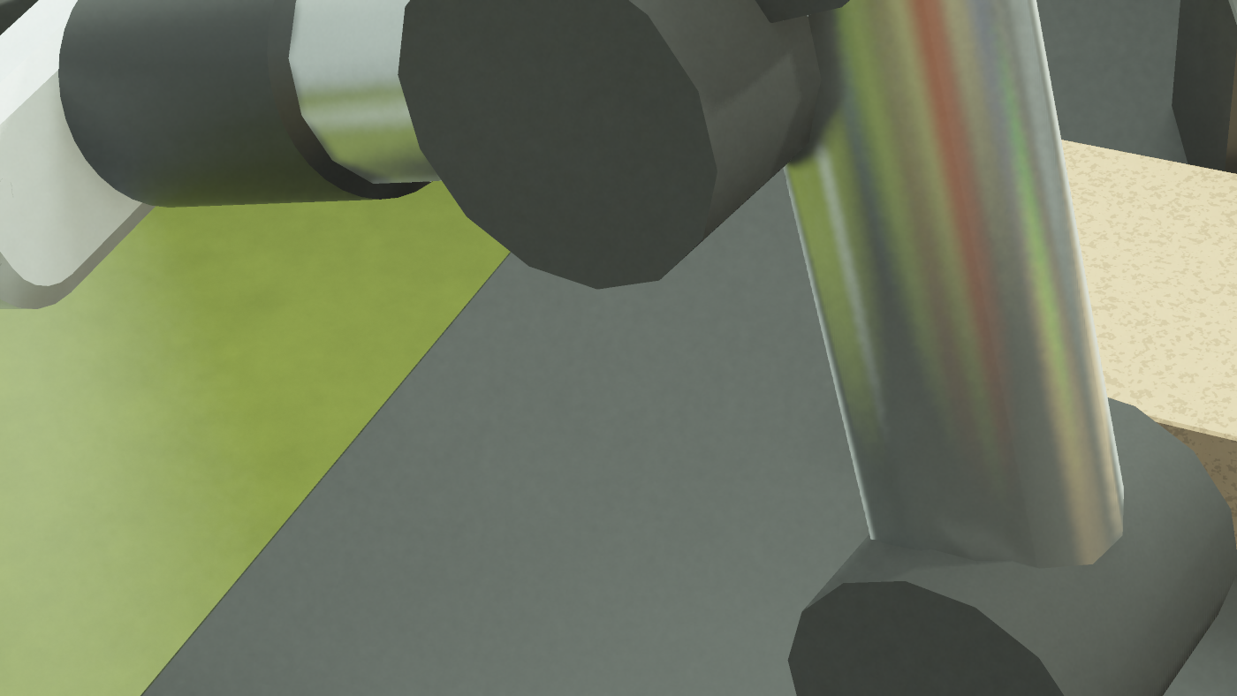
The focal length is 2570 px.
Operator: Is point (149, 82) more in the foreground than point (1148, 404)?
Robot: yes
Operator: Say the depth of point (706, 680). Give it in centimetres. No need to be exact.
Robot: 64 cm
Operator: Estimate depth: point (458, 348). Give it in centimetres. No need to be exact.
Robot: 76 cm
